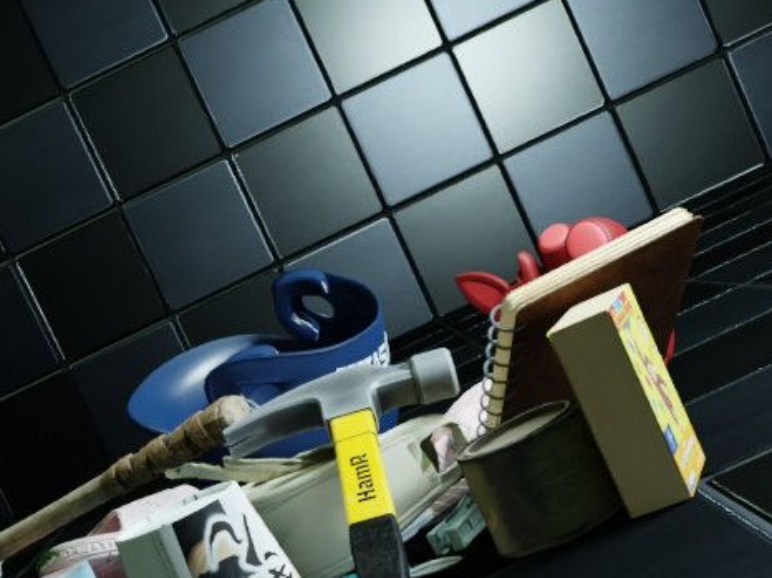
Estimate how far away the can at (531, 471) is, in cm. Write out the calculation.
Edges: (512, 420), (567, 542)
Real span ≈ 8.8 cm
Span in the image = sqrt((567 - 512)^2 + (542 - 420)^2) = 134 px
Focal length ≈ 1520 px
Distance = focal length * real span / span in the image = 1520 * 8.8 / 134 = 99.8 cm
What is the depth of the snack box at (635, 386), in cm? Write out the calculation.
Edges: (585, 300), (676, 504)
Real span ≈ 14.1 cm
Span in the image = sqrt((676 - 585)^2 + (504 - 300)^2) = 223 px
Distance = focal length * real span / span in the image = 1520 * 14.1 / 223 = 96.1 cm
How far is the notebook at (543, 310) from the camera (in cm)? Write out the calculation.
Edges: (483, 429), (700, 218)
Real span ≈ 21.6 cm
Span in the image = sqrt((700 - 483)^2 + (429 - 218)^2) = 303 px
Distance = focal length * real span / span in the image = 1520 * 21.6 / 303 = 108.4 cm
